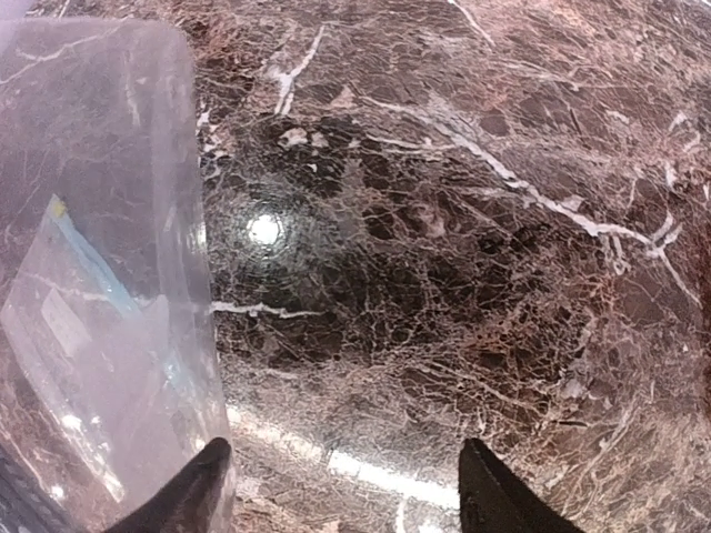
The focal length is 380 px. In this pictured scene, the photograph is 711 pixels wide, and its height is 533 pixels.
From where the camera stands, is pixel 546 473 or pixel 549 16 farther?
pixel 549 16

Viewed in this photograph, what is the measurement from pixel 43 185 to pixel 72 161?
0.034m

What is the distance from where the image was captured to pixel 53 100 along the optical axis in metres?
0.235

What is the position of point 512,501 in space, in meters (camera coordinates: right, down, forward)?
(0.033, 0.047, 0.061)

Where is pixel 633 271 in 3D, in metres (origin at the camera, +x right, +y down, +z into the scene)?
(0.153, 0.002, 0.163)

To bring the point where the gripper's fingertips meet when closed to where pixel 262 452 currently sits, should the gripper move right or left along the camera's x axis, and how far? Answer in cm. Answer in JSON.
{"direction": "left", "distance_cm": 4.6}

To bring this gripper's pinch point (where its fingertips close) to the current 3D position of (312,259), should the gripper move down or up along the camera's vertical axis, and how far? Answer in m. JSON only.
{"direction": "up", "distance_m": 0.056}

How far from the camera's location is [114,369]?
8.06 inches

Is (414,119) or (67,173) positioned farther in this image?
(67,173)

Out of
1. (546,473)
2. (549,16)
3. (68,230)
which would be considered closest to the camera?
(546,473)

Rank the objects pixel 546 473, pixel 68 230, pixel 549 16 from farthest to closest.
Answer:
1. pixel 68 230
2. pixel 549 16
3. pixel 546 473

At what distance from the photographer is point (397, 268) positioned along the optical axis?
7.36 inches

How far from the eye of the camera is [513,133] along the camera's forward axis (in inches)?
7.17

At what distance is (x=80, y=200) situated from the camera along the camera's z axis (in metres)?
0.221

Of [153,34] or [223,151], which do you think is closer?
[223,151]

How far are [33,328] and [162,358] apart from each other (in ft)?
0.418

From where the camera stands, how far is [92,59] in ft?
0.783

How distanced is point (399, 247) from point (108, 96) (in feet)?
0.797

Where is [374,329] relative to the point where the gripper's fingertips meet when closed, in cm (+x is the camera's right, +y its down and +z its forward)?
(1.4, -2.1, 9.2)

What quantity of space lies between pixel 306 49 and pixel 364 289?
0.500ft

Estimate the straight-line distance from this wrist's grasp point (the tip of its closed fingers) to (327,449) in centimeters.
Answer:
10.0

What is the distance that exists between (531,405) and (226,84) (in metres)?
0.258

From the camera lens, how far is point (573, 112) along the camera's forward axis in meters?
0.177

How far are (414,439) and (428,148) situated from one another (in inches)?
5.89

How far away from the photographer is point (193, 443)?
0.638 feet

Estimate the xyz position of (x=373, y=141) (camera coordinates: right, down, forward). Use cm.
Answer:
(1.5, -6.7, 19.6)

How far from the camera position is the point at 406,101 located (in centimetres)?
19.5
